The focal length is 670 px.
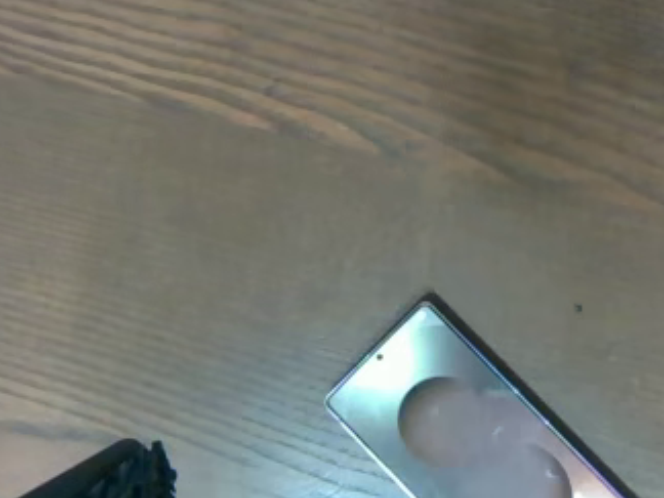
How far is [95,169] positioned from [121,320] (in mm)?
87

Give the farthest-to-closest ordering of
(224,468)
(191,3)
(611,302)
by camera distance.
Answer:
(191,3) → (224,468) → (611,302)

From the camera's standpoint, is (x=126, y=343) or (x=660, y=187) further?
(x=126, y=343)

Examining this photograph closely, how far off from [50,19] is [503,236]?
289 millimetres

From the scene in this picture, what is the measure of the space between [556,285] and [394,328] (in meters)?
0.090

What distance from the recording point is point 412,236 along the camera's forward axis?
361mm

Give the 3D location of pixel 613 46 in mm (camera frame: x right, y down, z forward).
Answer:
(157, -113, 350)

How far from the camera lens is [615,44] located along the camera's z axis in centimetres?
35.0

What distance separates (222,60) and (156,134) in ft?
0.182

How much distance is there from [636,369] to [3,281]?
350 mm

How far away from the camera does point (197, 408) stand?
14.74 inches

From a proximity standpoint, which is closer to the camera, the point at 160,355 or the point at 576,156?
the point at 576,156

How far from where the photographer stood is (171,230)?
1.270 ft

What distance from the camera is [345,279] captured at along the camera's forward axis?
0.366m

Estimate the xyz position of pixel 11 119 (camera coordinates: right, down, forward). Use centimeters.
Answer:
(-17.9, -7.3, 41.1)

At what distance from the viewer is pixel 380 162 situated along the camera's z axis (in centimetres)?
36.8

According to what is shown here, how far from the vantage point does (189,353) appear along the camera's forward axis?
378 mm

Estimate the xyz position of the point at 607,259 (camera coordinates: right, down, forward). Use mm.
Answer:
(148, 6, 340)

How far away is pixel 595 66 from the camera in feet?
1.151

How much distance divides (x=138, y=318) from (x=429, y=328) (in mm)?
160

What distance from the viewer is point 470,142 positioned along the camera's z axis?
360 millimetres

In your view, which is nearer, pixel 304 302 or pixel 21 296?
pixel 304 302

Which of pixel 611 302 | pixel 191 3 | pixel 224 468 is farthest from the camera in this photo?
pixel 191 3
